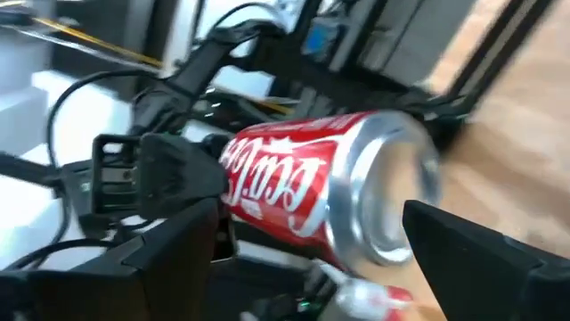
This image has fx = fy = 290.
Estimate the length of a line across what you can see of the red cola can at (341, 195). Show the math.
Real size ≈ 11.3 cm
Endpoints: (227, 204), (439, 188)
Size in the image = √((439 - 227)² + (204 - 188)²) = 213 px
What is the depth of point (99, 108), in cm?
312.7
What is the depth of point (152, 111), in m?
0.309
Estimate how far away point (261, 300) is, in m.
0.775
